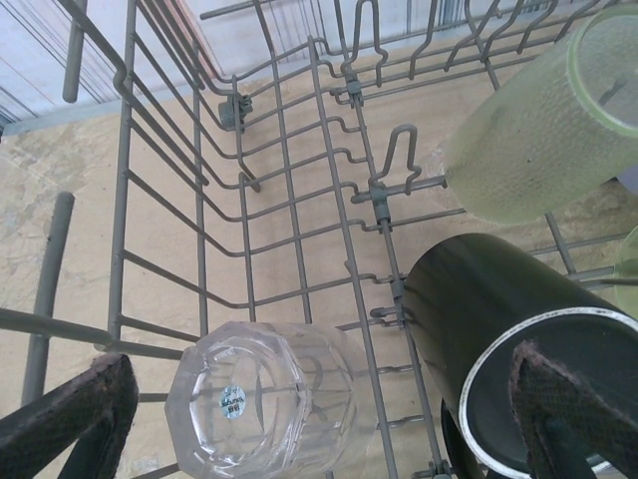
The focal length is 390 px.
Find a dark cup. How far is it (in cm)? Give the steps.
Pixel: (479, 298)
Edges: (464, 437), (562, 275)
Size in the image = √((562 - 464)² + (437 - 275)²) = 189 px
Real size ≈ 8.0 cm
Distance = focal length × real size / size in the image = 390 × 8.0 / 189 = 16.5 cm
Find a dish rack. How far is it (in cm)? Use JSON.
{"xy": [346, 75], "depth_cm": 32.8}
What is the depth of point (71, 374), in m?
0.321
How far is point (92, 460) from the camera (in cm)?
8.0
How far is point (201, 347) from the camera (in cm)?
17.0
